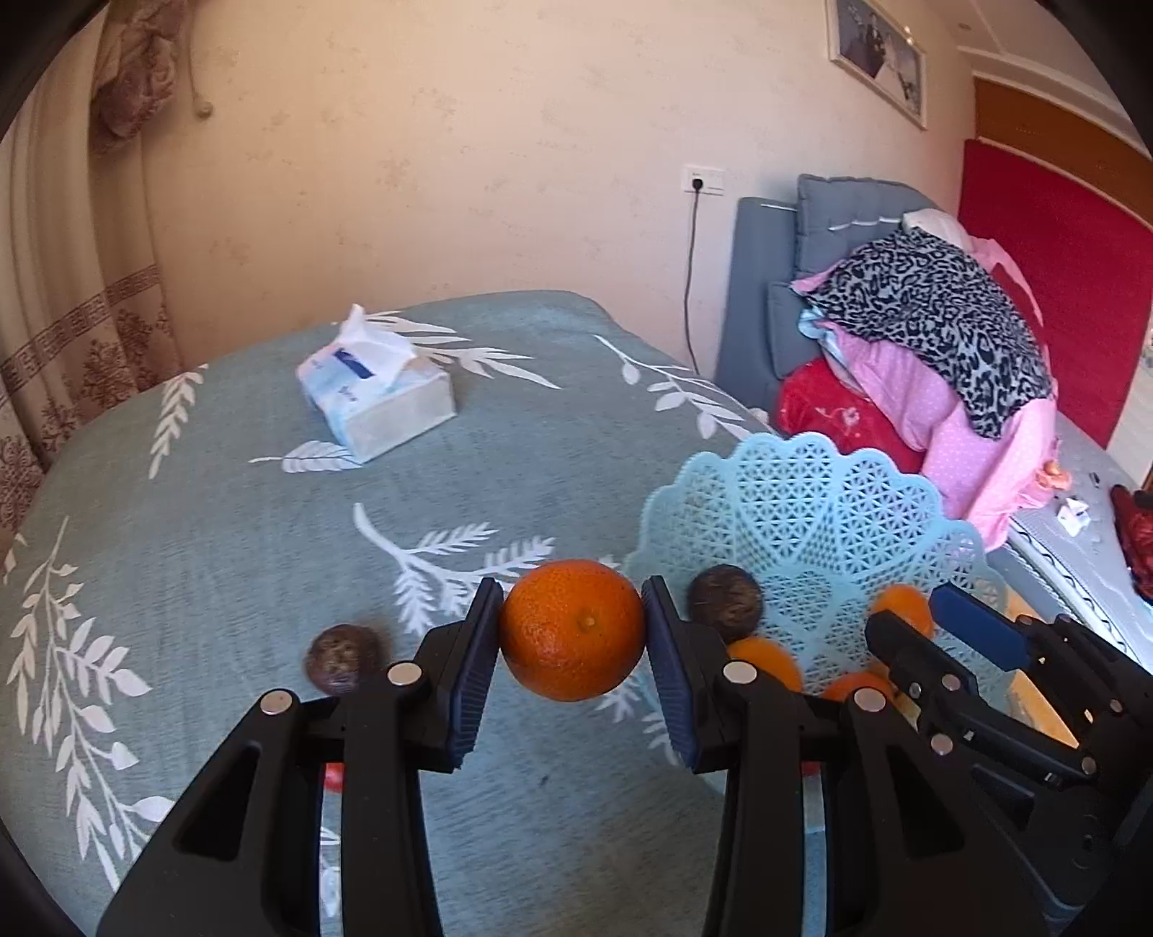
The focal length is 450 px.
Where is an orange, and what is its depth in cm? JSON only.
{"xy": [574, 616], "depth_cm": 10.4}
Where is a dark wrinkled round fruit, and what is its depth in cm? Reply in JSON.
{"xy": [726, 600], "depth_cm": 19.5}
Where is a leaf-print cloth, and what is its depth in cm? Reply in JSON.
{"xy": [202, 528], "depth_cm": 24.2}
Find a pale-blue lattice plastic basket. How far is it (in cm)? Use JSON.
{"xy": [826, 528], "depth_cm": 24.1}
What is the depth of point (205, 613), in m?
0.196
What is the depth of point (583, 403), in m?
0.372
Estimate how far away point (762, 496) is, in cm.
24.7
